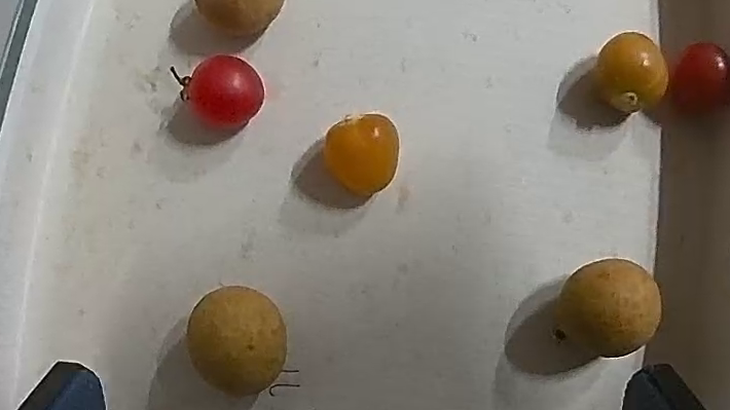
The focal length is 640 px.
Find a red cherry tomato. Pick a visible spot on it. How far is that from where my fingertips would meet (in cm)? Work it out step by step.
Where the fingertips would meet: at (362, 351), depth ≈ 13.1 cm
Red cherry tomato: at (222, 89), depth ≈ 16.4 cm
Ahead = object depth − fingertip depth = 16.4 − 13.1 = 3.3 cm
Right of the fingertips ≈ -3.7 cm
Down from the fingertips ≈ -6.0 cm
Distance = √(ahead² + right² + down²) = √(3.3² + (-3.7)² + (-6.0)²) = 7.8 cm
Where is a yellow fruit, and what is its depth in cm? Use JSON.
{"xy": [233, 330], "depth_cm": 14.5}
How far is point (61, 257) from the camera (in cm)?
17.6
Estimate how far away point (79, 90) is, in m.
0.185
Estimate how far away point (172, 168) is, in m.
0.179
